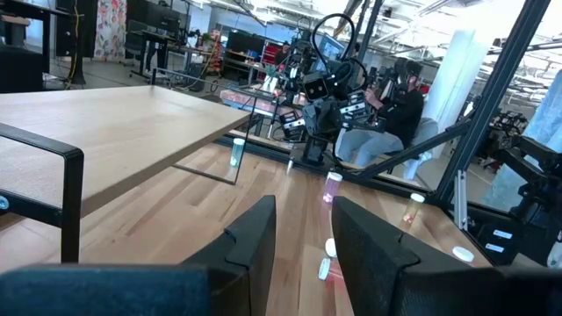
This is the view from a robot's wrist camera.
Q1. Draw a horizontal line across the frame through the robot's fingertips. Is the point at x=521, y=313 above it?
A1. no

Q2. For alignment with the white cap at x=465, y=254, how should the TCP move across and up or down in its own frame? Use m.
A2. 0.256 m to the right, then 0.214 m down

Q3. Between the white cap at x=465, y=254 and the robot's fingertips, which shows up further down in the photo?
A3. the white cap at x=465, y=254

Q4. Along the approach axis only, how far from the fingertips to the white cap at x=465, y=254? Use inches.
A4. approx. 9.6 in

